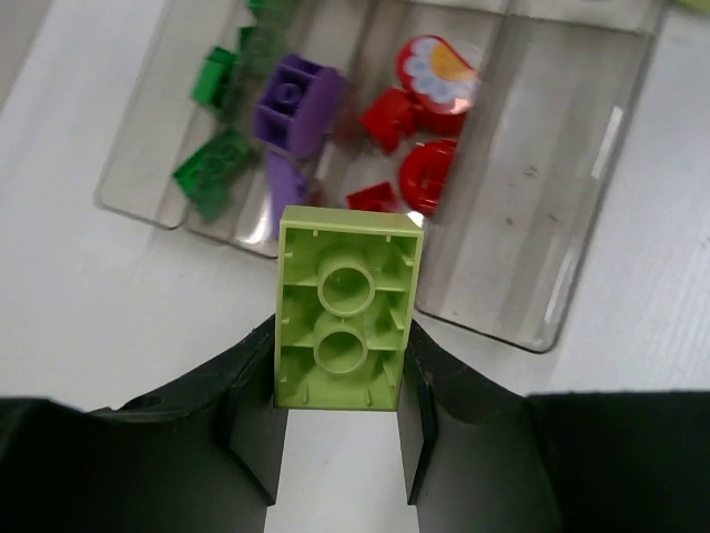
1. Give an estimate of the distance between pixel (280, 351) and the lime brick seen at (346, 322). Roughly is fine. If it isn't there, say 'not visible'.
18 millimetres
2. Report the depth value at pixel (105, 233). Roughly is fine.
375 millimetres
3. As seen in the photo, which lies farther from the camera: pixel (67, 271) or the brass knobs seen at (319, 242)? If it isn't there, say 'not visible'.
not visible
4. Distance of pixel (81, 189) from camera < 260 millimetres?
nope
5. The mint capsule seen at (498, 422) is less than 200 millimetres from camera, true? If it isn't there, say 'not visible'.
not visible
